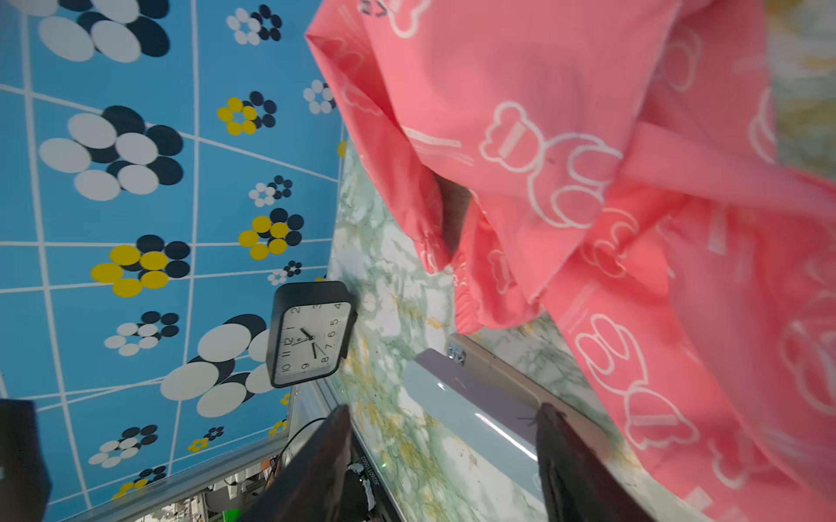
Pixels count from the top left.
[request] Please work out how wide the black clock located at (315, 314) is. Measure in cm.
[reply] 10.9 centimeters
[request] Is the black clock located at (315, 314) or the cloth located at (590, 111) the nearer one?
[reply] the cloth
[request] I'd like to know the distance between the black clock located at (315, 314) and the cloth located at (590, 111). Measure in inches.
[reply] 14.8 inches
